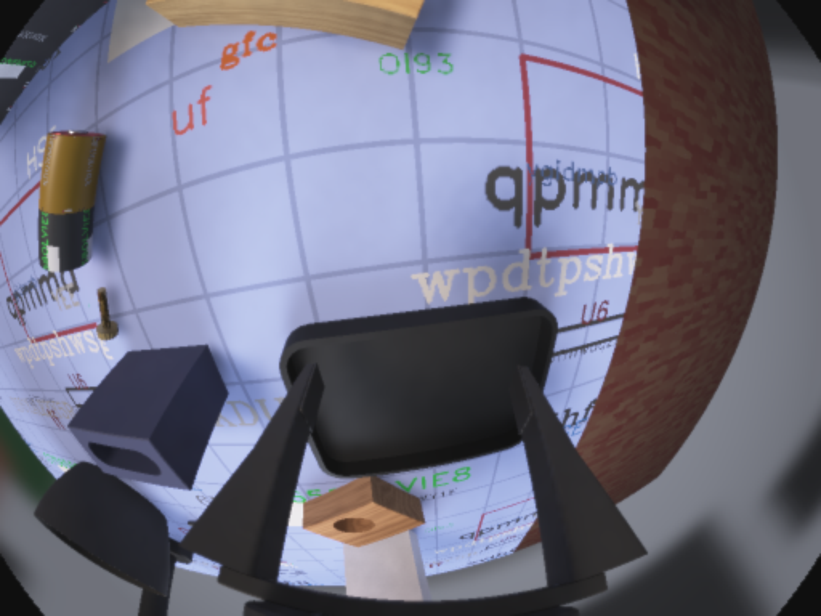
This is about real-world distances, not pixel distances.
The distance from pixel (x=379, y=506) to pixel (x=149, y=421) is 6 inches.
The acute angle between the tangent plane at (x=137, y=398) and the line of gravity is 0°.
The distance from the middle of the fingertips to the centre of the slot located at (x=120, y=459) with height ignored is 5 inches.
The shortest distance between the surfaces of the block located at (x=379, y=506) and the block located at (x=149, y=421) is 4 inches.
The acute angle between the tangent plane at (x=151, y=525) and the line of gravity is 17°.
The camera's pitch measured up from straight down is 27°.
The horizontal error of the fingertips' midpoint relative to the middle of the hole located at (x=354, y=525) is 6 inches.
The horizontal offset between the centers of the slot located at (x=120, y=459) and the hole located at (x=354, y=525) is 6 inches.
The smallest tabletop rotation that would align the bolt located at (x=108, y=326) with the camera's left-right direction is 72°.
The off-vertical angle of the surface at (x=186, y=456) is 0°.
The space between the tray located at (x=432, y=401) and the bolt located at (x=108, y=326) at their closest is 4 inches.
